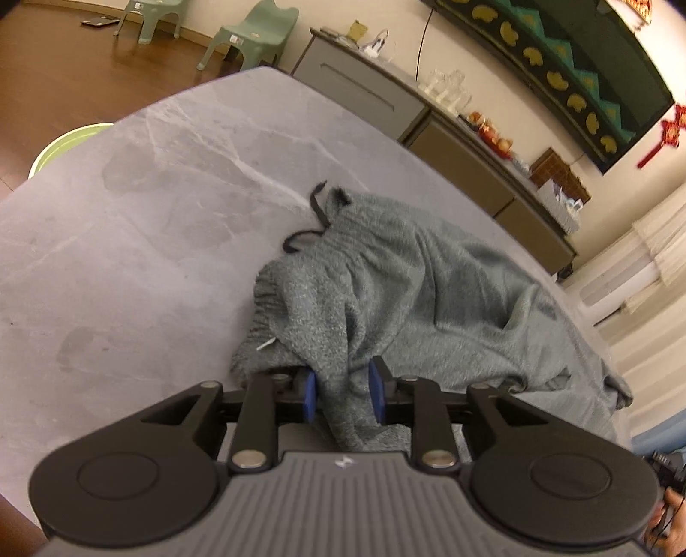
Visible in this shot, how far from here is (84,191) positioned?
0.620 feet

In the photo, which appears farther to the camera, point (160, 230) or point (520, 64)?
point (520, 64)

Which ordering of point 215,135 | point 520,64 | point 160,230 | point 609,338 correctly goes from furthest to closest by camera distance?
1. point 609,338
2. point 520,64
3. point 215,135
4. point 160,230

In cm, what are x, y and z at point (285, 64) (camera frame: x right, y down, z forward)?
(-33.4, -129.3, 145.0)

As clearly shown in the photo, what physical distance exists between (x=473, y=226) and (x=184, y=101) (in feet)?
1.642

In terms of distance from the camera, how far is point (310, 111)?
0.454 metres

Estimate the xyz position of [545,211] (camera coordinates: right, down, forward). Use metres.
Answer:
(1.066, -0.432, 1.415)

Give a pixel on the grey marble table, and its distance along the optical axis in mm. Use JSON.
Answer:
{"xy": [150, 205], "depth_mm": 220}

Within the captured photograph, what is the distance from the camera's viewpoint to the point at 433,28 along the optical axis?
3.817 feet

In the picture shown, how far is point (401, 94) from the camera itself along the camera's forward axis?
1205 mm

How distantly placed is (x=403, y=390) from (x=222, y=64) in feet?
6.416

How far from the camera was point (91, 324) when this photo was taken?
6.06 inches

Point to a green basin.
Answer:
(64, 145)

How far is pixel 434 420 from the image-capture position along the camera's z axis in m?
0.076

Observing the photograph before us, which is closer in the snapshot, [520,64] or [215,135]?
[215,135]

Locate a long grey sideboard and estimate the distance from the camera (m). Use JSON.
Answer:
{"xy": [428, 120], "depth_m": 1.246}

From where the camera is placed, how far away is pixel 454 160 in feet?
4.401

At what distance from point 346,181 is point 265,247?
0.171 m

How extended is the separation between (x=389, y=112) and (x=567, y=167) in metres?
1.170

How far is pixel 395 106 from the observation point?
49.23 inches
